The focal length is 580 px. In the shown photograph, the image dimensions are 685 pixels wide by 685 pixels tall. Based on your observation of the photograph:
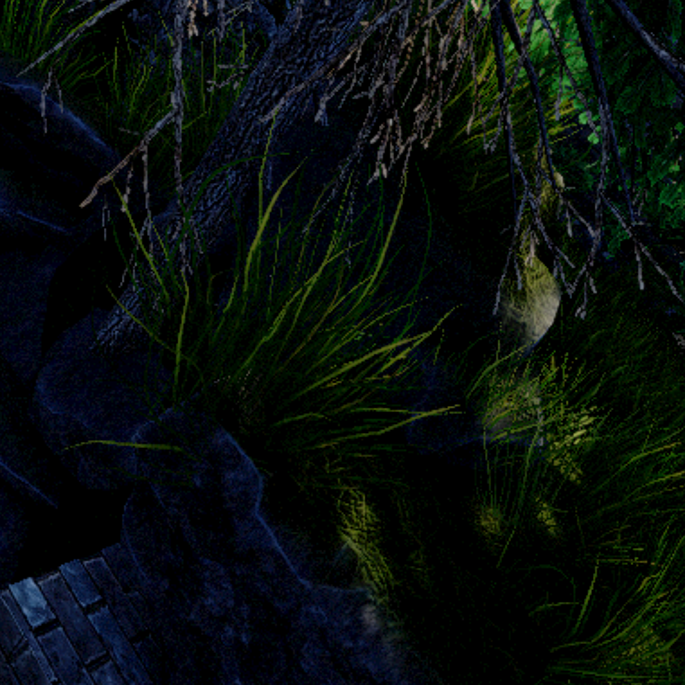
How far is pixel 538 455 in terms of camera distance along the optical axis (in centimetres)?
269

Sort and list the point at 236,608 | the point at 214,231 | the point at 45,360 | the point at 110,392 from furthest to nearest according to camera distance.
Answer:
the point at 45,360, the point at 110,392, the point at 214,231, the point at 236,608

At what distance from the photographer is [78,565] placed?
205 cm

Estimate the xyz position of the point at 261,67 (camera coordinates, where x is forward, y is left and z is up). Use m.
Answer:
(2.31, 0.31, 0.98)

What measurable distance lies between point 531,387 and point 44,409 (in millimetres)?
2406

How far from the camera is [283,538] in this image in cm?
171

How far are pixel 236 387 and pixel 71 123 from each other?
2.62 m

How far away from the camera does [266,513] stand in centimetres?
174

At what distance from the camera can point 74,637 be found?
6.04ft

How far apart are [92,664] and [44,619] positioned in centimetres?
23

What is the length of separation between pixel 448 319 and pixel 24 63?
122 inches

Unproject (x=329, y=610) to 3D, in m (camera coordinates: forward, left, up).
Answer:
(1.61, 0.04, -0.81)

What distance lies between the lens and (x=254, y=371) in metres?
1.80

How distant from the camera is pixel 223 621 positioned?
1710mm

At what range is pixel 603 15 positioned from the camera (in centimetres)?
274

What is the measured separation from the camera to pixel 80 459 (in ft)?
8.72

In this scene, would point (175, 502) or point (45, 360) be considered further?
point (45, 360)

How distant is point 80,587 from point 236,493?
81 centimetres

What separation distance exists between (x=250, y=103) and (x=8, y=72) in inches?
88.9

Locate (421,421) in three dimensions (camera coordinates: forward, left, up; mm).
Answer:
(2524, -343, -369)

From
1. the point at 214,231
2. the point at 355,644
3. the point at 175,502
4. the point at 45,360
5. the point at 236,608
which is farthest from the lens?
the point at 45,360

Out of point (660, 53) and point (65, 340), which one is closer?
point (660, 53)

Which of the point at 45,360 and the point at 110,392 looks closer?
the point at 110,392
